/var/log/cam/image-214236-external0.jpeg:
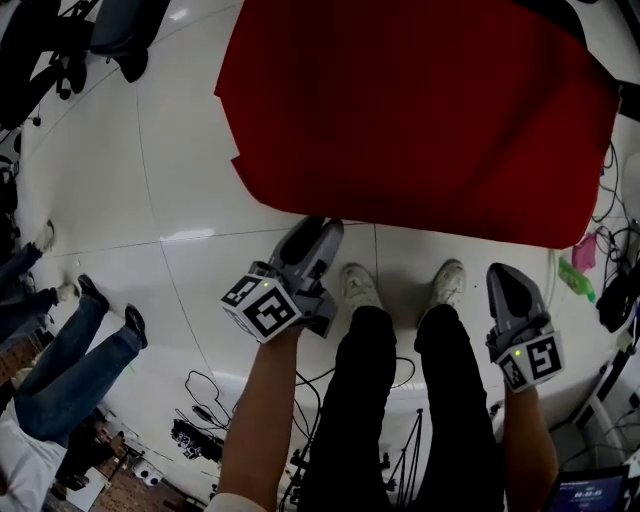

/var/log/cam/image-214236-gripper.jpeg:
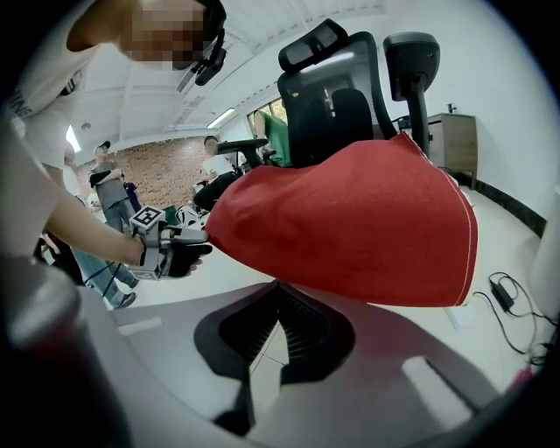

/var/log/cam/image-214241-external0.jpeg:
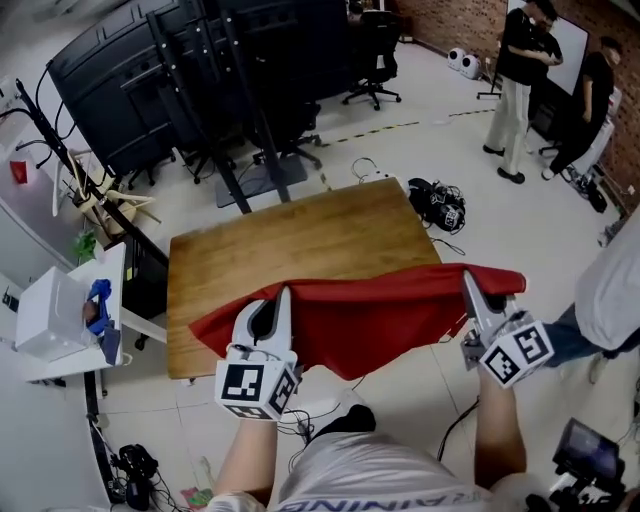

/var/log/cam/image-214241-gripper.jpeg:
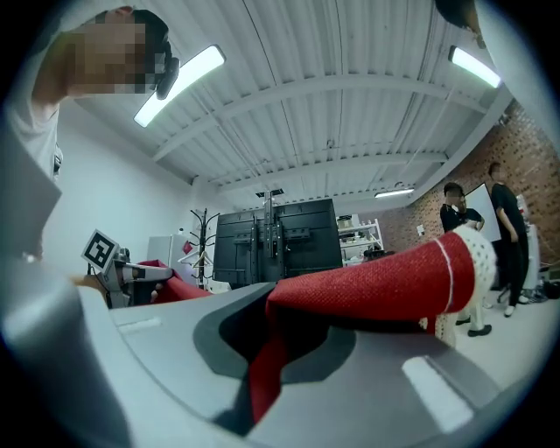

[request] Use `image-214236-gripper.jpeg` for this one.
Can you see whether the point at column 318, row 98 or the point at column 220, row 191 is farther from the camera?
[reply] The point at column 220, row 191 is deeper.
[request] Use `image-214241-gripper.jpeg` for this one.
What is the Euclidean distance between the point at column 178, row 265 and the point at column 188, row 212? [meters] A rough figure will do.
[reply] Approximately 1.2 metres.
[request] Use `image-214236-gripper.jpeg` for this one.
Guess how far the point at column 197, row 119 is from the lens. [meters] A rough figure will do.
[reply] Depth: 3.0 metres.
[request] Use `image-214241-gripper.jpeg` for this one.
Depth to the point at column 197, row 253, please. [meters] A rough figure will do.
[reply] Looks like 1.1 metres.
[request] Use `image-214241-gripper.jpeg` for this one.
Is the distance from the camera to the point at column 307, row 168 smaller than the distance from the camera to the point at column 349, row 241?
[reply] yes
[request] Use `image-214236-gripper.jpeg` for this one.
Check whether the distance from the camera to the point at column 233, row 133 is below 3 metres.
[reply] no
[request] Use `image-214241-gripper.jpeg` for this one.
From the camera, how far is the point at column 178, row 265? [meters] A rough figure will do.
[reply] About 1.3 metres.
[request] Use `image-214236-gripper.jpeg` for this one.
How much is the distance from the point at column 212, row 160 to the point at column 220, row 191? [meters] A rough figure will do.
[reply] Estimated: 0.6 metres.
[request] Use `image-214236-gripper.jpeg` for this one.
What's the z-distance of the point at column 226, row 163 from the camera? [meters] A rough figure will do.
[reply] Its depth is about 1.6 metres.
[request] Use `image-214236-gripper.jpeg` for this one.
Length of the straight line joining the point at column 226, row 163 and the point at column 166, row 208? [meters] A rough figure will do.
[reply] Looks like 2.1 metres.
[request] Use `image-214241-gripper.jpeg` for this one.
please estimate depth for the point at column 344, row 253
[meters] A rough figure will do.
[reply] 3.8 metres or so.
